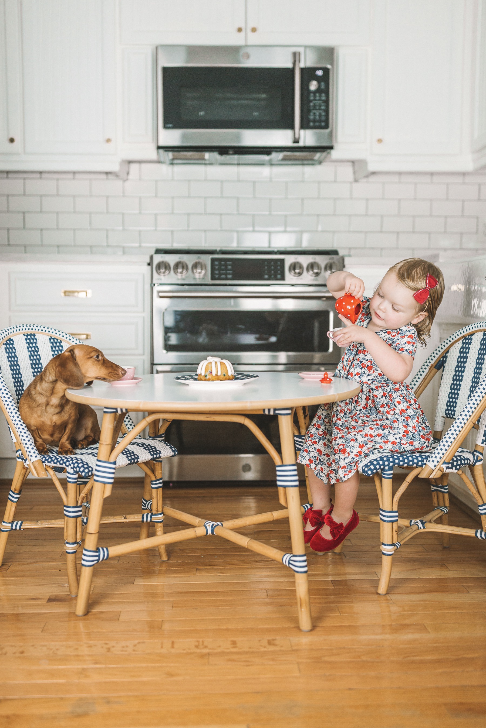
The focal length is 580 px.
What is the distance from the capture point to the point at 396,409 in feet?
5.98

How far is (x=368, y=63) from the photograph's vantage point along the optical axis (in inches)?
120

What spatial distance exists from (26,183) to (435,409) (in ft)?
8.45

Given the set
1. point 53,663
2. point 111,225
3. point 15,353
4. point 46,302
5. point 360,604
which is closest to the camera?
point 53,663

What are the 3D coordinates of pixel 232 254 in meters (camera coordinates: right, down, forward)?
(-0.05, -0.54, 2.88)

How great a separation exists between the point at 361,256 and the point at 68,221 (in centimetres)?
170

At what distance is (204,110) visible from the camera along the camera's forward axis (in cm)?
295

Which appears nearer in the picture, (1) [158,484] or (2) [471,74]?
(1) [158,484]

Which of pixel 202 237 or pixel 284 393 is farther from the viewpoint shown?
pixel 202 237

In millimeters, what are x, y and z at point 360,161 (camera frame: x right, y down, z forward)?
(654, -1133, 3260)

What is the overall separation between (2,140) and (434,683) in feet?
10.1

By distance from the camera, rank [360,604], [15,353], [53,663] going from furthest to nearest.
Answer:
1. [15,353]
2. [360,604]
3. [53,663]

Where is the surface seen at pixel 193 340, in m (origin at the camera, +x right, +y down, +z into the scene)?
(-0.24, -0.12, 2.87)

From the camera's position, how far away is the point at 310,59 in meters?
2.94

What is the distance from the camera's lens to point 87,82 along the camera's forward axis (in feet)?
9.95

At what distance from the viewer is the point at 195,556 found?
200 cm

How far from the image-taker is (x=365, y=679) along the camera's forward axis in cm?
130

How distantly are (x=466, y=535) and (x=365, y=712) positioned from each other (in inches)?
39.9

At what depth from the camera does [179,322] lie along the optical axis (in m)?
2.86

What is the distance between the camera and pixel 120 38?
2982mm

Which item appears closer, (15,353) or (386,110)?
(15,353)

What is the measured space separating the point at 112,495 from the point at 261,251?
4.60 ft

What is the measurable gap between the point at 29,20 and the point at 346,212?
1.97 meters
